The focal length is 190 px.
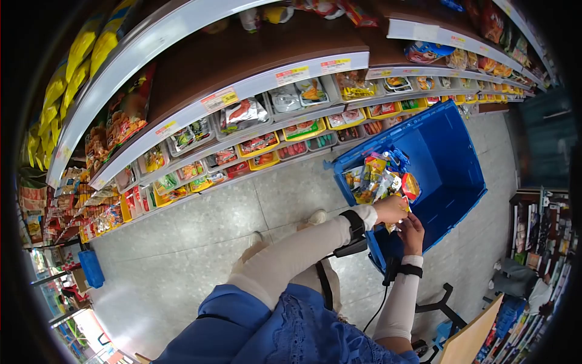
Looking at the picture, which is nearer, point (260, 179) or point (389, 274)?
point (389, 274)

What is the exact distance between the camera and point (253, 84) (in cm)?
30.6

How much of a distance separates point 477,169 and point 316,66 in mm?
763

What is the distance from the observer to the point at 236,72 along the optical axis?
31.4 centimetres

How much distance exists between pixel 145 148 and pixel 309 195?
1.022 metres

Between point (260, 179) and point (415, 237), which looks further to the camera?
point (260, 179)

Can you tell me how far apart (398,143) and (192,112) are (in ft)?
2.668

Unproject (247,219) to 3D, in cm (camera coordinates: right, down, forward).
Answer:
(-36.9, 22.1, 127.6)

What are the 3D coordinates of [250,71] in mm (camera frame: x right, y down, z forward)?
(-90, -214, 284)

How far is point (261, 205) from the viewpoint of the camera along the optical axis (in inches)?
49.14

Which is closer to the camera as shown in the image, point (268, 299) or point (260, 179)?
point (268, 299)

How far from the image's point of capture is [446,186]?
70.3 centimetres

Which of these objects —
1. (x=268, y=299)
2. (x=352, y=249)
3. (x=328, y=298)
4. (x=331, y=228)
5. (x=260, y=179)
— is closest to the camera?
(x=268, y=299)

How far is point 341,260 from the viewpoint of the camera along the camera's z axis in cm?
123.2

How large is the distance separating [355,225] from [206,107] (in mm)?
360

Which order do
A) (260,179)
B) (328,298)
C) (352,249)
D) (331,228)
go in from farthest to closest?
(260,179) → (328,298) → (352,249) → (331,228)

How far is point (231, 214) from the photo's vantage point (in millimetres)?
1259

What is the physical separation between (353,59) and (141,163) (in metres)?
0.699

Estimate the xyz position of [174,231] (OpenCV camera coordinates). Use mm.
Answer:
(-1053, 363, 1280)

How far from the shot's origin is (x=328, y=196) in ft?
4.107

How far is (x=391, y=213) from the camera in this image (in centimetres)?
33.7

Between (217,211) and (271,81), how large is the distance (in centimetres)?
116.9

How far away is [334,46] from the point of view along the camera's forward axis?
27.9cm
